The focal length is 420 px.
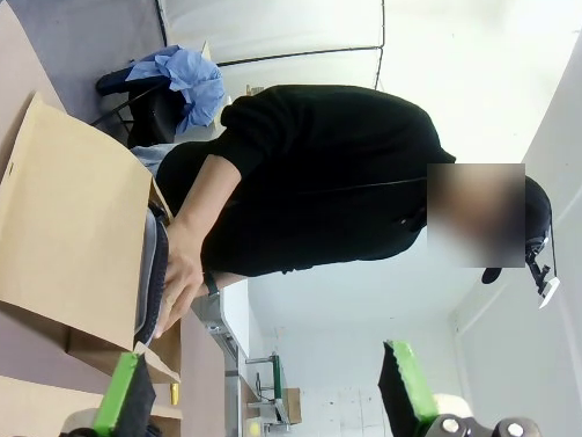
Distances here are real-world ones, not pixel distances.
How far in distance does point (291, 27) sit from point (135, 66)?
1227 mm

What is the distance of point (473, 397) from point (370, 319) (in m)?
1.30

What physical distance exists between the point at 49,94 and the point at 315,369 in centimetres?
361.5

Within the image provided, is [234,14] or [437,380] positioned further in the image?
[437,380]

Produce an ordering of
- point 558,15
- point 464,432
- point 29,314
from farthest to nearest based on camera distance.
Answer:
point 558,15 > point 29,314 > point 464,432

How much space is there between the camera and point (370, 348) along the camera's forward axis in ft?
12.39

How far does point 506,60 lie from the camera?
8.772 ft

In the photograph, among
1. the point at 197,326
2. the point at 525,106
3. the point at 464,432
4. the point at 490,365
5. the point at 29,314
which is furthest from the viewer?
the point at 490,365

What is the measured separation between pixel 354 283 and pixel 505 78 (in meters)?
2.10

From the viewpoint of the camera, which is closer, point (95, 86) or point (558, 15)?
point (95, 86)

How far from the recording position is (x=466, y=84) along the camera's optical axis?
9.385 feet

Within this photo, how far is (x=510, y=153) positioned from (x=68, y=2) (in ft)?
11.21

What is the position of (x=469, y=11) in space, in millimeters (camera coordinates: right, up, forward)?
(1226, 1413, 2444)

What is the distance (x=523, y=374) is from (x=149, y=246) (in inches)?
132.17

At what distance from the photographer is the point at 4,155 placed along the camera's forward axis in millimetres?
329

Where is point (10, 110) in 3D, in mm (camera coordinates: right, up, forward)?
(-273, 111, 340)

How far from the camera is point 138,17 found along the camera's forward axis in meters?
2.49

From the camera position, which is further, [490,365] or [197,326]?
[490,365]

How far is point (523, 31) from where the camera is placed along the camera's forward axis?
8.119 feet

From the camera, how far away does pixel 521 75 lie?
2737 mm

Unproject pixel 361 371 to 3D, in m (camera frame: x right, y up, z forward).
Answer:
(0.659, -1.379, 3.614)

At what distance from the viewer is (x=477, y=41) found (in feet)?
8.52

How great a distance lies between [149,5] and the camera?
8.890 ft
